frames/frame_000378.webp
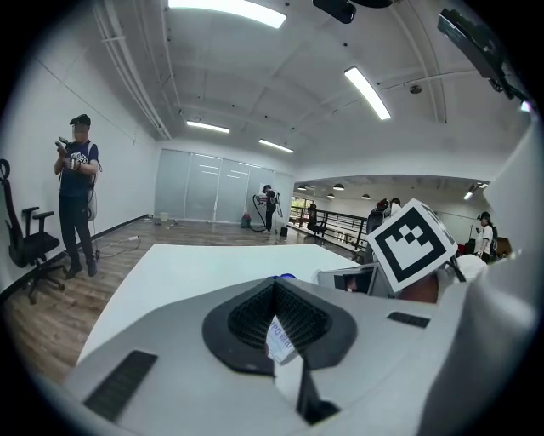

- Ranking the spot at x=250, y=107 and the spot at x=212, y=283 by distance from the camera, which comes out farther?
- That's the spot at x=250, y=107.
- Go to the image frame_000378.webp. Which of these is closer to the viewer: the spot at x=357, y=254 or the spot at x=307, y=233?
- The spot at x=357, y=254.
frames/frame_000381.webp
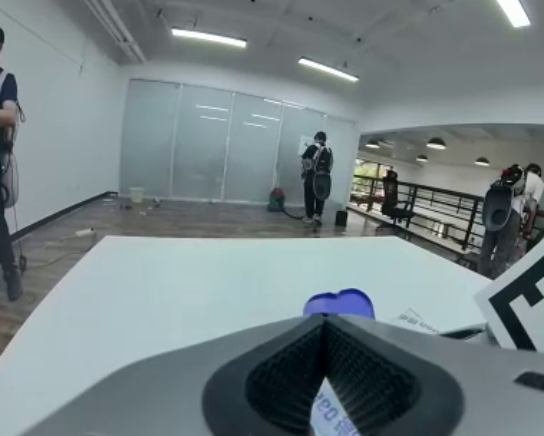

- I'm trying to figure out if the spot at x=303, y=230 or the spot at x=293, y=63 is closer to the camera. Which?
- The spot at x=303, y=230 is nearer.
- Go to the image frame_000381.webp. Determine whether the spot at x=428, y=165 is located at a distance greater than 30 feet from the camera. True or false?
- False
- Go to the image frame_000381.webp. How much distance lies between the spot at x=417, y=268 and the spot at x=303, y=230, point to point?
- Roughly 9.5 feet in a straight line.
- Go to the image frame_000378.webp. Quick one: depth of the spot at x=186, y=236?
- It's 8.4 feet away.
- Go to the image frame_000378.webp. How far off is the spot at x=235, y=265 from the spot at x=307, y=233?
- Looks like 15.9 feet.
